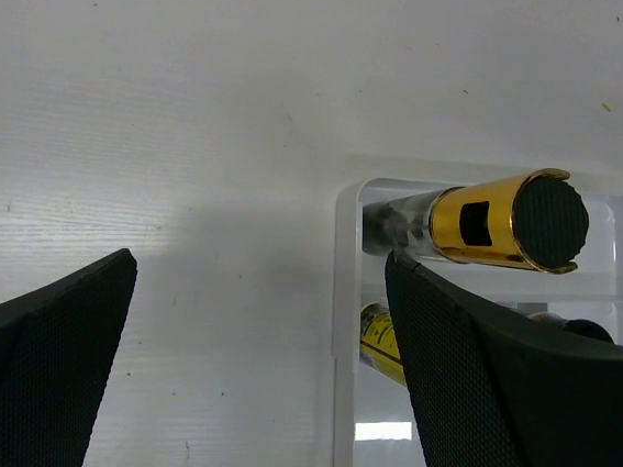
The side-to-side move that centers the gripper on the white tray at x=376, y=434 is 8cm right.
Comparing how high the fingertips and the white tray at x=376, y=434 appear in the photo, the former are higher.
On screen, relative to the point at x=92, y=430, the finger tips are higher.
